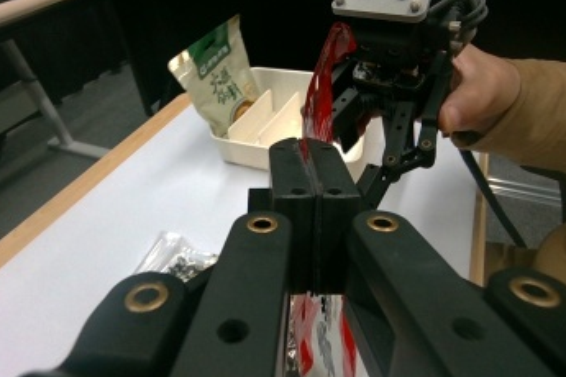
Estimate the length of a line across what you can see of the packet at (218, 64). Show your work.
Actual size: about 12.4 cm
Edges: (200, 38), (248, 107)
Apparent size = sqrt((248 - 200)^2 + (107 - 38)^2) = 84 px
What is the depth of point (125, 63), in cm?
273.8
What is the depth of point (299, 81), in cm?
54.3
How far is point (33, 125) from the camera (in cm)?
217.2
